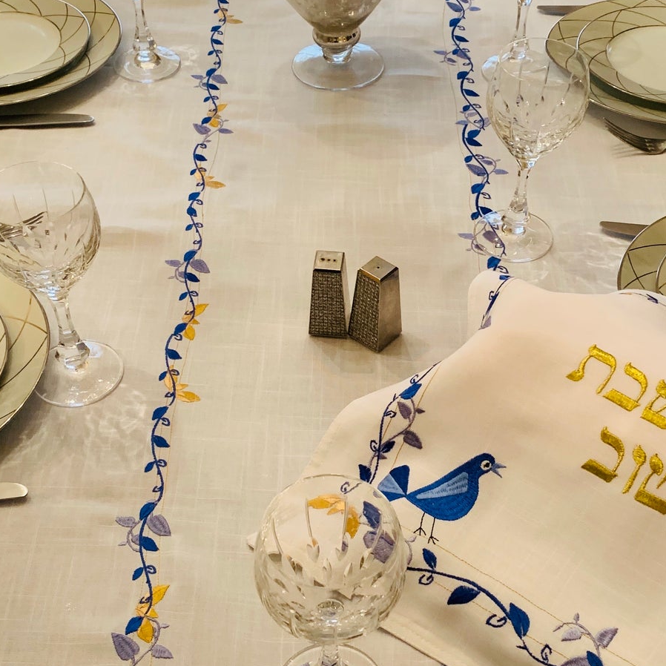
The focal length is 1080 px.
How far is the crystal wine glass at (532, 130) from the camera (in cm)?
100.3
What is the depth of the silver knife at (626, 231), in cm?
102.1
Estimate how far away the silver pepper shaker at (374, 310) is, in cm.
88.6
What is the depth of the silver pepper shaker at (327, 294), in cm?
89.5
